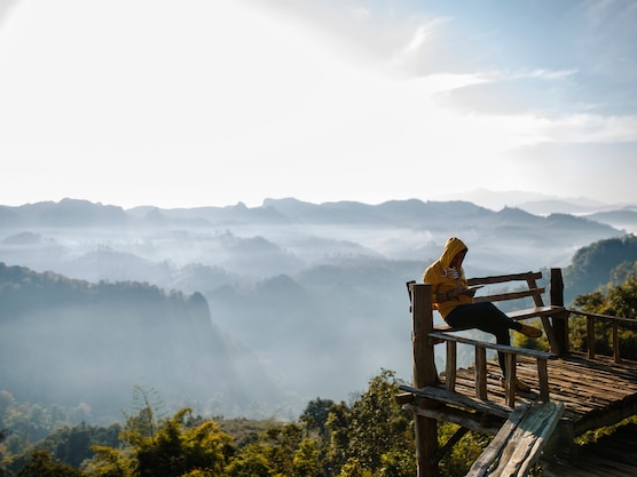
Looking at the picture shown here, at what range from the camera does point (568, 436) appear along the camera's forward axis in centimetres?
521

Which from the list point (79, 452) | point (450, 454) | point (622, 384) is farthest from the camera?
point (79, 452)

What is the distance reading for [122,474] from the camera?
50.2 feet

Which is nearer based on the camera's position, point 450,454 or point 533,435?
point 533,435

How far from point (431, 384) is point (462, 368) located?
1.90 m

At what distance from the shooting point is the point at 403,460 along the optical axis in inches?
478

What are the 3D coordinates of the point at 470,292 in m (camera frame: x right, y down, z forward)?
(1.76, 0.63, 5.96)

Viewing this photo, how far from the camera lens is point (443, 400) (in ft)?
18.6

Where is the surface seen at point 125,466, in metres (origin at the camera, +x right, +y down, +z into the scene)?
(-5.87, 6.94, 15.57)

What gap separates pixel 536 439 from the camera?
4.53 metres

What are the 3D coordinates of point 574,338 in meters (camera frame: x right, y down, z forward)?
(11.54, 4.50, 23.17)

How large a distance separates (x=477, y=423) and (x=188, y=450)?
40.1 ft

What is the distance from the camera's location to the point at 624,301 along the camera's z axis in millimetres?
21023

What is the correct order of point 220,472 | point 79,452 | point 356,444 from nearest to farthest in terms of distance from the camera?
point 220,472 < point 356,444 < point 79,452

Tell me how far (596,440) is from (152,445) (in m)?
13.2

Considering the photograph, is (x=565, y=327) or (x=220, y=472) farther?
(x=220, y=472)

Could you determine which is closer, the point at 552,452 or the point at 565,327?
the point at 552,452

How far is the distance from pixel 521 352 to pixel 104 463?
50.1 feet

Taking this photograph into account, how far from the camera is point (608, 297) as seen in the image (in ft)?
73.0

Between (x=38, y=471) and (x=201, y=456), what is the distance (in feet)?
17.9

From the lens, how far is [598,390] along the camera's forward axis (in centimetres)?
630

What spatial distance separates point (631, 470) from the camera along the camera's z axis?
5385 mm

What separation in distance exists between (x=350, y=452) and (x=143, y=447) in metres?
7.75
